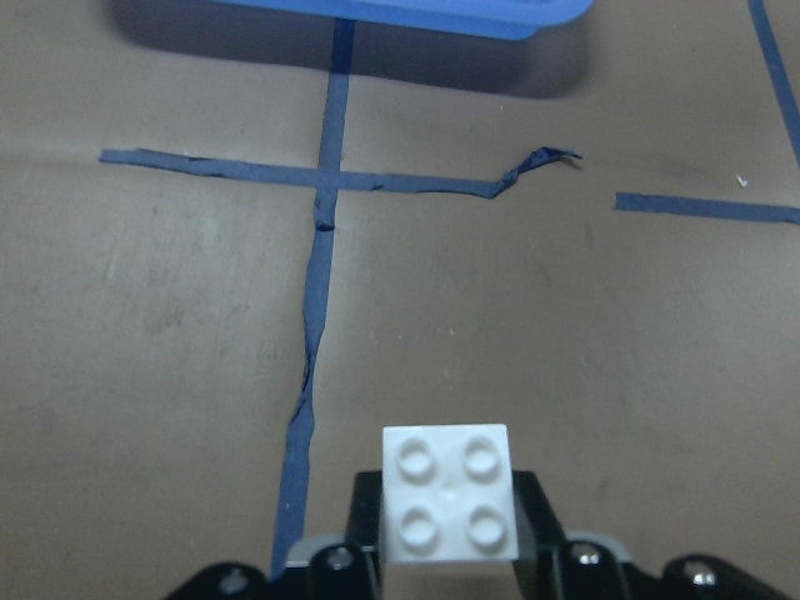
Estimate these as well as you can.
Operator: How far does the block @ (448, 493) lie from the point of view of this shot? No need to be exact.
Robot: ~5 inches
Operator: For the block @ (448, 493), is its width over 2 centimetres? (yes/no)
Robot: yes
